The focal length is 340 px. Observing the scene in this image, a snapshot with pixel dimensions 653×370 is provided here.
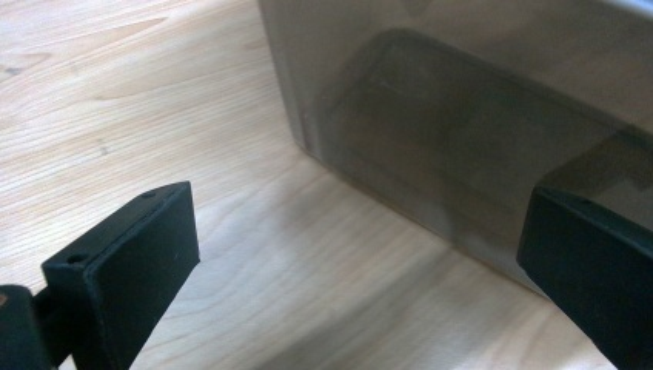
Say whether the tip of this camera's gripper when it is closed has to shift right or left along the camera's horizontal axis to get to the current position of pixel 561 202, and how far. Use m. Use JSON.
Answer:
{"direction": "right", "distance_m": 0.043}

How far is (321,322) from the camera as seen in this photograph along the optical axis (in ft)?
0.451

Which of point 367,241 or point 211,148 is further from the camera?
point 211,148

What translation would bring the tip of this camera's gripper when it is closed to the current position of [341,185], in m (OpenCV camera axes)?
(-0.002, -0.007, 0.055)

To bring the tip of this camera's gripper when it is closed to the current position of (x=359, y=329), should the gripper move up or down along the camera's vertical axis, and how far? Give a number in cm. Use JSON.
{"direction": "down", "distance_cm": 5.1}

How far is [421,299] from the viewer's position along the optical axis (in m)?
0.143

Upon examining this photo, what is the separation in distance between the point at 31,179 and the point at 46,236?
35 millimetres

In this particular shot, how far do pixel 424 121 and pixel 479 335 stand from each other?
94 millimetres

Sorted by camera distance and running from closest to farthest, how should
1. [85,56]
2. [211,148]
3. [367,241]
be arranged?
1. [367,241]
2. [211,148]
3. [85,56]

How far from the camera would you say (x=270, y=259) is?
0.490ft

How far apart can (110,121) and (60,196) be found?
4.8 cm

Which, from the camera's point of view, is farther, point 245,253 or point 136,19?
point 136,19

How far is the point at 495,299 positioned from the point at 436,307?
0.026 meters

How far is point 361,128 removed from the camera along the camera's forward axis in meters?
0.133

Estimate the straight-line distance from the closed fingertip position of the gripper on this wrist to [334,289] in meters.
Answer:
0.048

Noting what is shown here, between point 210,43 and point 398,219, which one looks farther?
point 210,43

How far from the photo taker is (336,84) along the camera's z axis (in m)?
0.110

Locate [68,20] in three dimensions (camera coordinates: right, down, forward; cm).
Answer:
(-17.3, -11.0, 22.2)

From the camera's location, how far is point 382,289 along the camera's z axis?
0.144 meters

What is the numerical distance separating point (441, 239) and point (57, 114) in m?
0.215

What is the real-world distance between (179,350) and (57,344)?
8.7 cm

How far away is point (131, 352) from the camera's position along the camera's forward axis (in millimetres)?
64

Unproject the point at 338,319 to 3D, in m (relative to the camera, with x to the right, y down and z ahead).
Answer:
(0.005, 0.056, 0.138)

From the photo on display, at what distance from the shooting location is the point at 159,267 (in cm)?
7.2

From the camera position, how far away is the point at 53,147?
0.174 m

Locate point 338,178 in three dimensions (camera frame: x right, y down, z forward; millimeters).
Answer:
(6, -4, 170)

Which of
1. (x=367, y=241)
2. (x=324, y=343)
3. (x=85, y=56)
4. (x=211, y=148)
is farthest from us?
(x=85, y=56)
